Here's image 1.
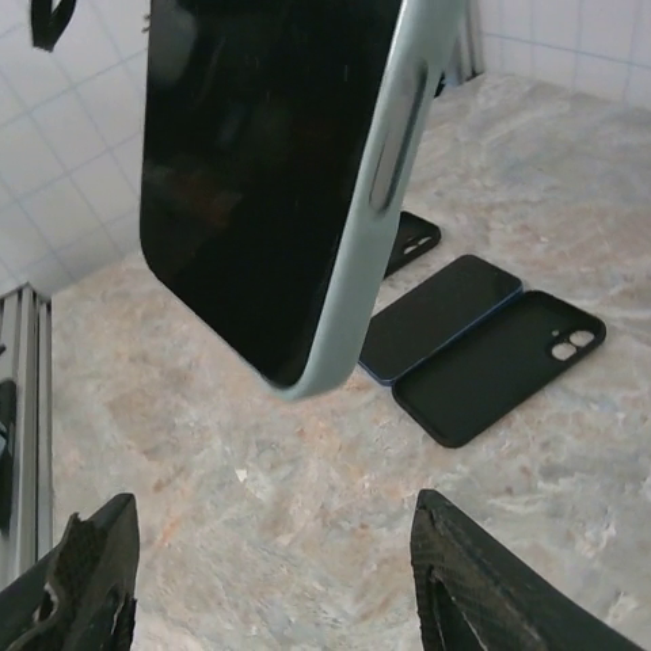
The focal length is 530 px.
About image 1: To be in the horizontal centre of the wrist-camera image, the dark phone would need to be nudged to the left.
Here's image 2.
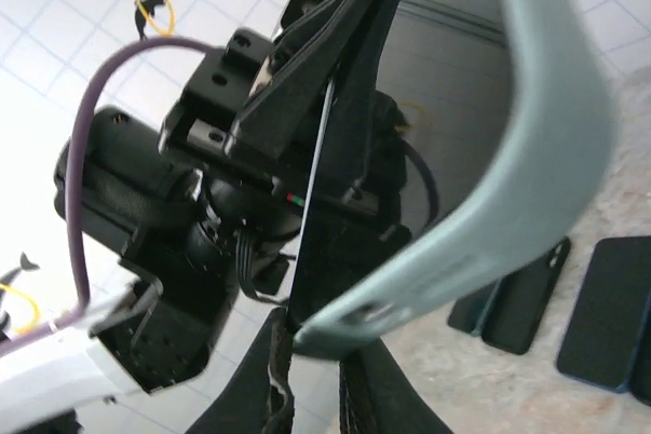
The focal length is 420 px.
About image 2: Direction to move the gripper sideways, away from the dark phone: left.
